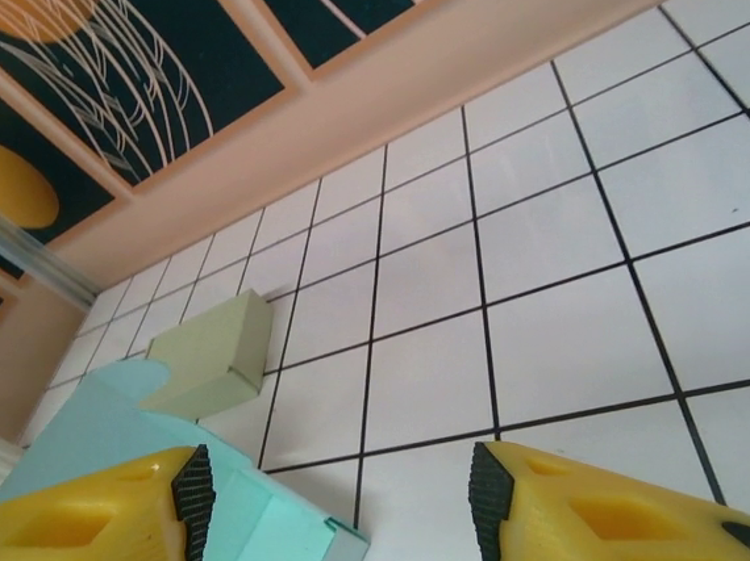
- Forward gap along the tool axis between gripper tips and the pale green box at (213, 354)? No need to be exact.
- 34 centimetres
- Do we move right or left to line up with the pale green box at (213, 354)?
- left
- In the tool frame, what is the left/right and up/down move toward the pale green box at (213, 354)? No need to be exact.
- left by 11 centimetres / down by 21 centimetres
